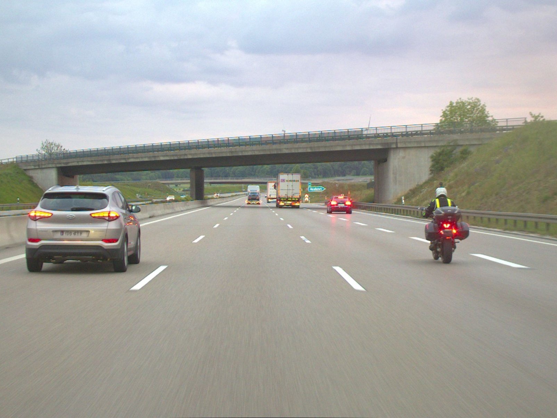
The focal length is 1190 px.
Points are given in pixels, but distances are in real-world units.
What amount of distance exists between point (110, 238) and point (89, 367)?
9166 millimetres

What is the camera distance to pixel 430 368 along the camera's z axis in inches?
428

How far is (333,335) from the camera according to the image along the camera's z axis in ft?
43.5

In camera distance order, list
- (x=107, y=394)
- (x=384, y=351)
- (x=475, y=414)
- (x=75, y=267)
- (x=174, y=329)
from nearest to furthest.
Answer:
(x=475, y=414)
(x=107, y=394)
(x=384, y=351)
(x=174, y=329)
(x=75, y=267)

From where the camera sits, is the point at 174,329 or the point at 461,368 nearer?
the point at 461,368

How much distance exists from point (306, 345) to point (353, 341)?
1.80 ft

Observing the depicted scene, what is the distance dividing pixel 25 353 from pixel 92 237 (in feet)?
26.2

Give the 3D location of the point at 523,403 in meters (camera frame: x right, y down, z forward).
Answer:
(1.86, 1.47, 9.09)

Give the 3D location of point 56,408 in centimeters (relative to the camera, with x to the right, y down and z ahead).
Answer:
(-163, 146, 876)

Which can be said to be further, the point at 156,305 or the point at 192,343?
the point at 156,305

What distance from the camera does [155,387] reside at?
978cm

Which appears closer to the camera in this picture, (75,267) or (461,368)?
(461,368)

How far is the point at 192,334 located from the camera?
13.4 meters

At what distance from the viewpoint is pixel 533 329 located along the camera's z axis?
14007 mm

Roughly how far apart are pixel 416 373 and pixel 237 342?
2655mm

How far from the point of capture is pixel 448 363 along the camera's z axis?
1115 centimetres

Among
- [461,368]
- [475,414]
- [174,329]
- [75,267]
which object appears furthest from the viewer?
[75,267]

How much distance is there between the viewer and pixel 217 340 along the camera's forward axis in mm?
12891

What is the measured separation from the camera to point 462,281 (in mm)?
21728

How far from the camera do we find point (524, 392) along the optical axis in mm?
9589

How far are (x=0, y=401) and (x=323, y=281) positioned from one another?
12702 millimetres

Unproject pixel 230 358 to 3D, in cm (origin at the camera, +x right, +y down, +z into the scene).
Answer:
(-46, 143, 1144)

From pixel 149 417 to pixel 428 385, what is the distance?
2.63m
